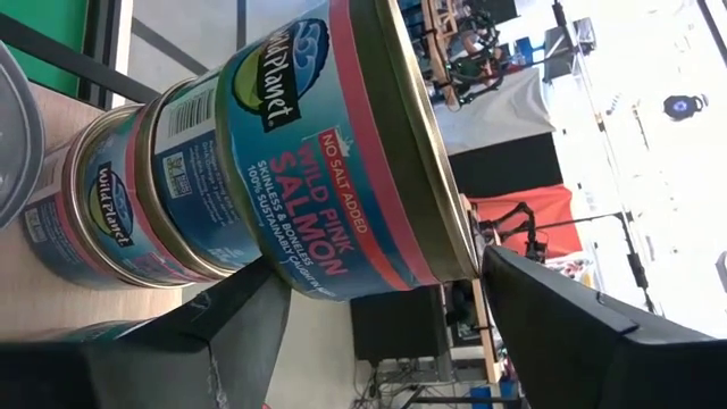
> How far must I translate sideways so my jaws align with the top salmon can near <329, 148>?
left by 0.7 in
